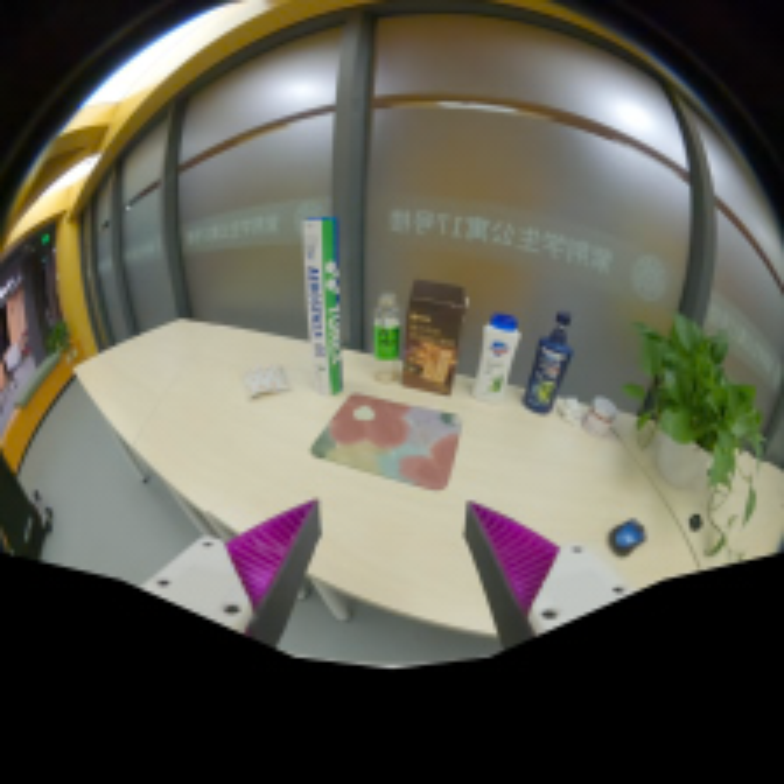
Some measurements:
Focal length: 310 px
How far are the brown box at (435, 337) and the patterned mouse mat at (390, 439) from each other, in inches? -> The distance is about 9.1 in.
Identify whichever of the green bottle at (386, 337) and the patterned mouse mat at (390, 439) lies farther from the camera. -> The green bottle, by depth.
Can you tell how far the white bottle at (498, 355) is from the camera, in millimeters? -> Around 621 mm.
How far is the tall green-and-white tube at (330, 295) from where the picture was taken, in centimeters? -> About 57.0 cm.
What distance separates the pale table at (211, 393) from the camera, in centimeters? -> About 68.3 cm from the camera.
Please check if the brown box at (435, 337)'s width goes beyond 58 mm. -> yes
